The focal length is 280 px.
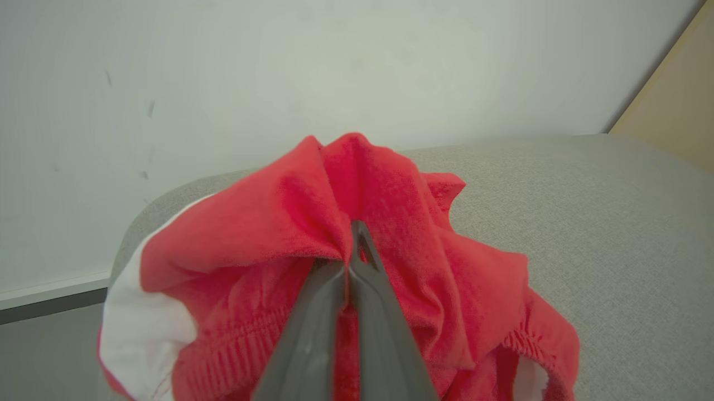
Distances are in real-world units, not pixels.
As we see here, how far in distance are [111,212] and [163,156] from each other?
12.2 centimetres

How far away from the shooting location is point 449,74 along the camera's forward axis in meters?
0.426

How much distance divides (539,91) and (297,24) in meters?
0.474

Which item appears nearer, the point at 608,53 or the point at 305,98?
the point at 305,98

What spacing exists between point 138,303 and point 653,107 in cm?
93.9

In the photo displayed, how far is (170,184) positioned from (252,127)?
146 millimetres

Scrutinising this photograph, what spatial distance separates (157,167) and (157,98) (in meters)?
0.095

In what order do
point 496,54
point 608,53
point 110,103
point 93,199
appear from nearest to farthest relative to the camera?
point 110,103
point 93,199
point 496,54
point 608,53

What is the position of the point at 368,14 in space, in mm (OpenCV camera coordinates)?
(14, -256, 329)

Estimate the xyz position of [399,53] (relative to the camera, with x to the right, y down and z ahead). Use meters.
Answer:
(0.059, -0.235, 0.376)

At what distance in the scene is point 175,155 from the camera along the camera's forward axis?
0.360m

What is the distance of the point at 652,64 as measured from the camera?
1.930ft

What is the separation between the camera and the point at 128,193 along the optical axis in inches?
14.60

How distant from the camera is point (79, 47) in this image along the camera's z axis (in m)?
0.251

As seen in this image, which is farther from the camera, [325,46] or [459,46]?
[459,46]

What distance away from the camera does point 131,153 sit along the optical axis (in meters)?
0.338

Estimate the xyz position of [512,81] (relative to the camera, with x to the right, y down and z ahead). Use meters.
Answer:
(0.278, -0.252, 0.478)

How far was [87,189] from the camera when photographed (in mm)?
344

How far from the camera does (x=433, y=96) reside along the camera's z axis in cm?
44.5

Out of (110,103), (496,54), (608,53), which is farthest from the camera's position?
(608,53)

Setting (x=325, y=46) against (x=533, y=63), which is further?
(x=533, y=63)

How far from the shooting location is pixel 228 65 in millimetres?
314

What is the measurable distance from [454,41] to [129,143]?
1.518 feet
